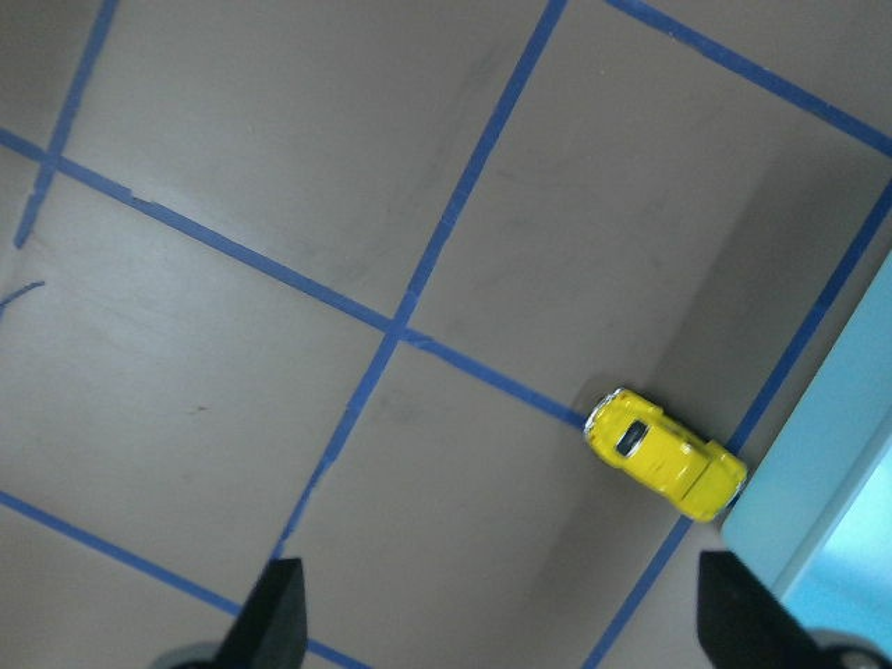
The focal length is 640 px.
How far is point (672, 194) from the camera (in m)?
0.406
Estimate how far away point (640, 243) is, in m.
0.413
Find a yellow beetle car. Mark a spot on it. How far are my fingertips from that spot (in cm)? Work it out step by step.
Where the fingertips would meet: at (498, 572), depth ≈ 16.0 cm
Yellow beetle car: at (691, 470), depth ≈ 40.6 cm
Forward = object depth - fingertip depth = 40.6 - 16.0 = 24.6 cm
Right of the fingertips ≈ 13.9 cm
Down from the fingertips ≈ 2.8 cm
Distance = √(forward² + right² + down²) = √(24.6² + 13.9² + 2.8²) = 28.4 cm
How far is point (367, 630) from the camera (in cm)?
47.2
